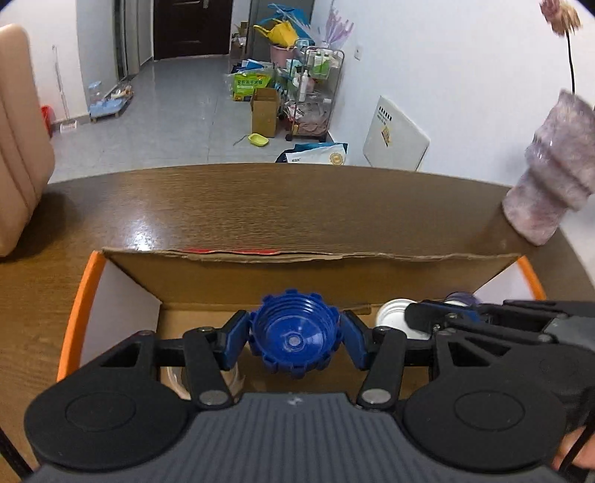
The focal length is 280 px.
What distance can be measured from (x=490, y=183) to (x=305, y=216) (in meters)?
0.394

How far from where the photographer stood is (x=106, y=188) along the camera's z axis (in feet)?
0.874

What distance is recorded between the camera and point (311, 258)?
0.162 metres

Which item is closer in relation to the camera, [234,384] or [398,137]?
[234,384]

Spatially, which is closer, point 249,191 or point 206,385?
point 206,385

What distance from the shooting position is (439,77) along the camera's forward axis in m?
0.744

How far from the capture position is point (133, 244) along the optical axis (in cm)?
22.6

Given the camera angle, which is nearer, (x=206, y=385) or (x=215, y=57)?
(x=206, y=385)

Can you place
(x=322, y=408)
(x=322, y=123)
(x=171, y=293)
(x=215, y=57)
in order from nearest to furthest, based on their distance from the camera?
(x=322, y=408)
(x=171, y=293)
(x=322, y=123)
(x=215, y=57)

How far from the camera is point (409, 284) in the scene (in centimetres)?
19.8

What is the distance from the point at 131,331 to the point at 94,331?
0.033 metres

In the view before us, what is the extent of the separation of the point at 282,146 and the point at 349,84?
2.010 feet

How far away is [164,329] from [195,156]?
167.0 centimetres

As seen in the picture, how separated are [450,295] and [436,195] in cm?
18.2

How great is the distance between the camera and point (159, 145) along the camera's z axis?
5.452ft

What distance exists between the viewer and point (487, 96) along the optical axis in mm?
571

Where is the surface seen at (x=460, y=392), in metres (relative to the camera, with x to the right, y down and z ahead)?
(0.040, 0.036, 0.052)

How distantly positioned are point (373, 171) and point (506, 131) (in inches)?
21.12

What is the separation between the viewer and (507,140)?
0.540m

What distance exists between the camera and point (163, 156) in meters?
1.588

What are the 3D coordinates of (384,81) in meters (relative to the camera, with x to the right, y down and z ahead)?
(0.410, -0.771, 1.083)

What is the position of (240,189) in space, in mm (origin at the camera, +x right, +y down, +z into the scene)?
(-60, -63, 292)

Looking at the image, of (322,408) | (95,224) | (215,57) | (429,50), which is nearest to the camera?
(322,408)
